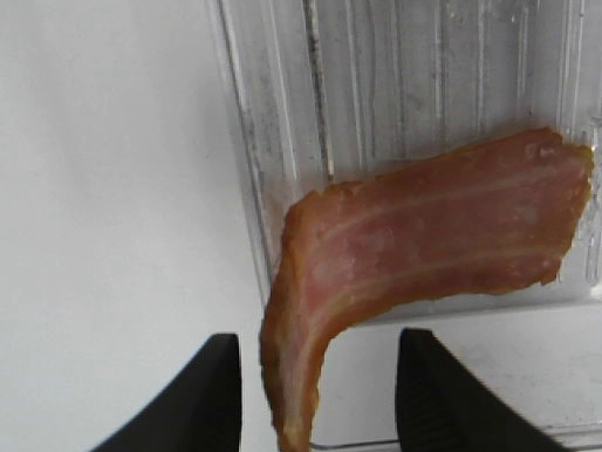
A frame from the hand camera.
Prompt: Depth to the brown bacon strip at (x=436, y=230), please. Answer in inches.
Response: Depth: 6.5 in.

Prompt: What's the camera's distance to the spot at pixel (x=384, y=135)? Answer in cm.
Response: About 16.0 cm from the camera.

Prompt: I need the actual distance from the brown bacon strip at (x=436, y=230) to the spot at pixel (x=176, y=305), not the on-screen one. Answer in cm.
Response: roughly 8.4 cm

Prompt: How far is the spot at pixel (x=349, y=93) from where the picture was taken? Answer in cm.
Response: It's roughly 15.6 cm from the lens.

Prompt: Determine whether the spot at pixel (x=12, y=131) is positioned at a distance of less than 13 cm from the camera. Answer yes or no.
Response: no

